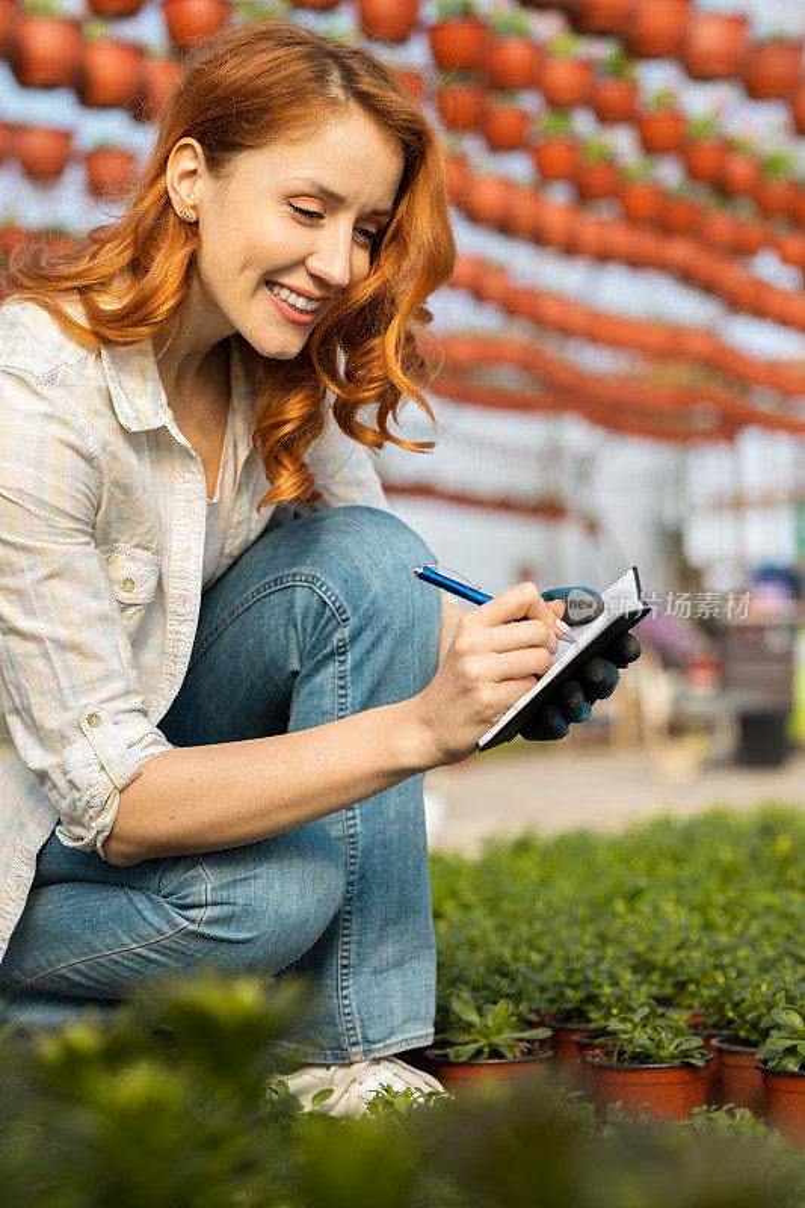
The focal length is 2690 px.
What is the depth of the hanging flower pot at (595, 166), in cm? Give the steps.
Edges: (595, 139), (595, 201)
True size ≈ 25.6 cm
Apparent size = 201 - 139 = 62 px
Distance from the camera = focal length · true size / apparent size = 2690 · 25.6 / 62 = 1110.7 cm
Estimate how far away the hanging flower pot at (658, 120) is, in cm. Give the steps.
Edges: (662, 93), (662, 155)
True size ≈ 23.3 cm
Apparent size = 155 - 93 = 62 px
Distance from the camera = focal length · true size / apparent size = 2690 · 23.3 / 62 = 1010.9 cm
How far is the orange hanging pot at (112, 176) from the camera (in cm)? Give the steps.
Edges: (111, 145), (111, 200)
True size ≈ 18.5 cm
Apparent size = 200 - 145 = 55 px
Distance from the camera = focal length · true size / apparent size = 2690 · 18.5 / 55 = 904.8 cm
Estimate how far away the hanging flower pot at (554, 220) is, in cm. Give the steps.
Edges: (556, 200), (556, 249)
True size ≈ 21.9 cm
Apparent size = 249 - 200 = 49 px
Distance from the camera = focal length · true size / apparent size = 2690 · 21.9 / 49 = 1202.3 cm
